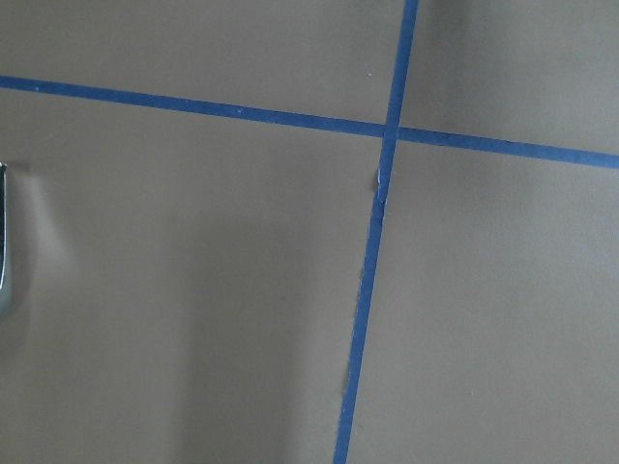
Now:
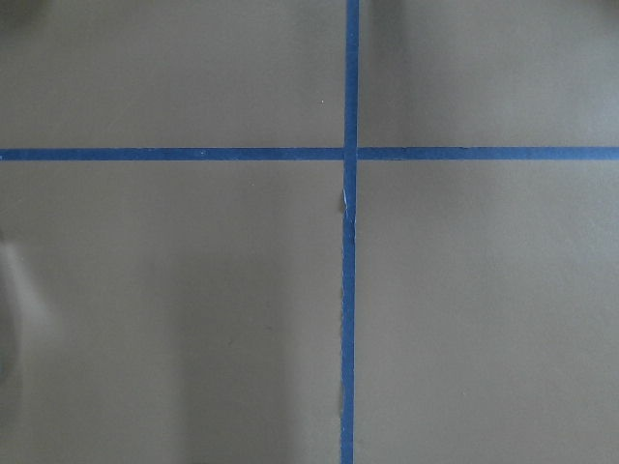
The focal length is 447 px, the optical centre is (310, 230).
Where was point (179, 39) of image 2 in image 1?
out of view
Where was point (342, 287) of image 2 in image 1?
[363, 267]
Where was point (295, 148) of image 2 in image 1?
[335, 119]
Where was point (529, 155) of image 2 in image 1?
[577, 158]
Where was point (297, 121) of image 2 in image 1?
[341, 91]
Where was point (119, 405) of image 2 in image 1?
[122, 353]
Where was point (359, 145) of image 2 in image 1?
[401, 124]
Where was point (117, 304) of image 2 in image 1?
[134, 252]
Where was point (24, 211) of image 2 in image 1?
[53, 146]
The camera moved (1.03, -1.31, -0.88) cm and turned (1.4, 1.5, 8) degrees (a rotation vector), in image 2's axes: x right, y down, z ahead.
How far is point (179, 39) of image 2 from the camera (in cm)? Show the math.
Same point in image 1: out of view, so can't triangulate
Depth by eye ≈ 36.0 cm
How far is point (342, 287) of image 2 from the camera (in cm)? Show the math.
Same point in image 1: (363, 267)
Lens distortion: small
Without the rotation = (363, 267) rotated by (-1.4, -1.5, -8) degrees = (357, 271)
Shift in y = 271 − 287 = -16 px
Pixels from centre = 271 − 230 = 41 px
Depth = (focal length × move down − pixels from centre × move ahead) / shift = (447 × (-1.31) − 41 × (-0.88)) / (-16) = (-585.57 − (-36.08)) / (-16) = -549.49 / (-16) = 34.3 cm
